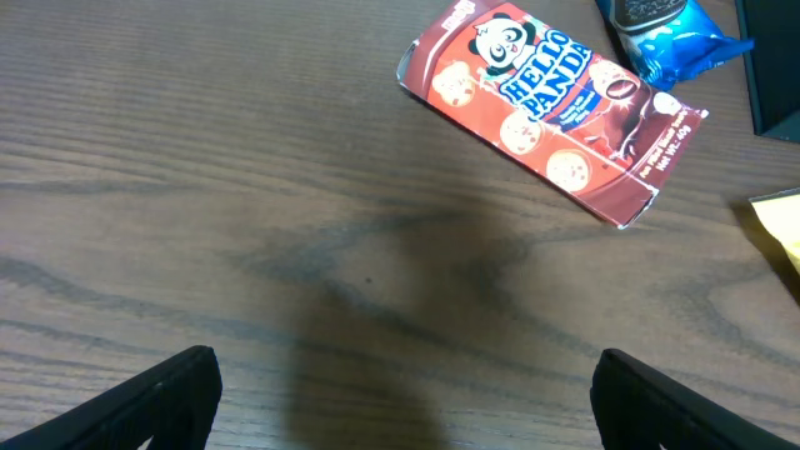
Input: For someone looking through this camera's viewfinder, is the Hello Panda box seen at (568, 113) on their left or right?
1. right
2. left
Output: 1
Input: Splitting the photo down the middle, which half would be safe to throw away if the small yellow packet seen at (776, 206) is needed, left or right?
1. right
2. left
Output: 2
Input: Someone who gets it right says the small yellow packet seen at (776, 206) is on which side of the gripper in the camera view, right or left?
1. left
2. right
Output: 2
